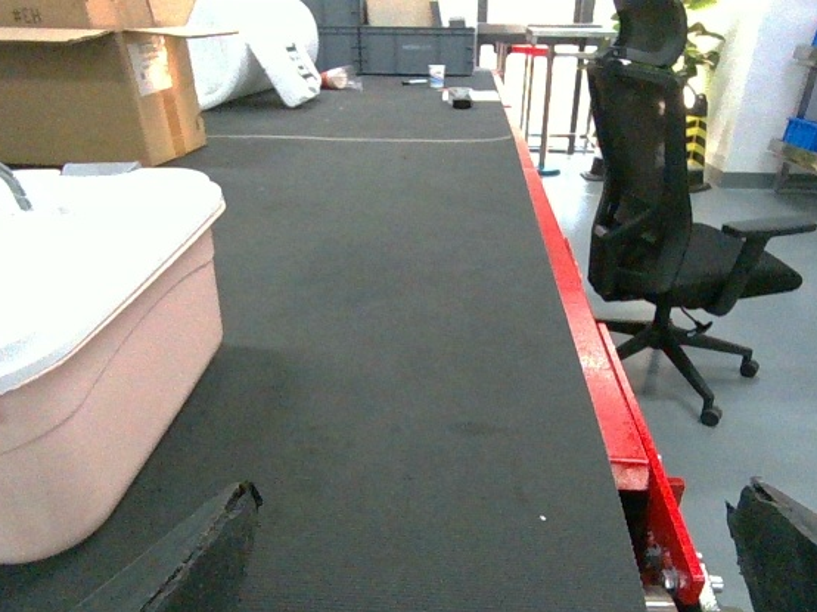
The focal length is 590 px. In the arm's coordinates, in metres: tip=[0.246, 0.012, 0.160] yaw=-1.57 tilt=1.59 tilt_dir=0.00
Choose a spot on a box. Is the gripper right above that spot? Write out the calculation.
Box: at (75, 428)
Where the gripper would land: below the image
Offset right in the image ≈ -0.209 m
Offset up in the image ≈ 0.184 m
Image right, in the arm's axes = (cos(yaw), sin(yaw)) = (cos(-1.57), sin(-1.57)) = (0.001, -1.000)
Image up, in the arm's axes = (-sin(yaw), cos(yaw)) = (1.000, 0.001)
Move = offset right × image right + offset up × image up = -0.209 × (0.001, -1.000) + 0.184 × (1.000, 0.001) = (0.184, 0.209) m
New position = tip + move = (0.246, 0.012) + (0.184, 0.209) = (0.430, 0.221) m
Length of the move = √(0.184² + 0.209²) = 0.278 m
Lined up (within 0.02 m)? 0.278 ≥ 0.02, so no
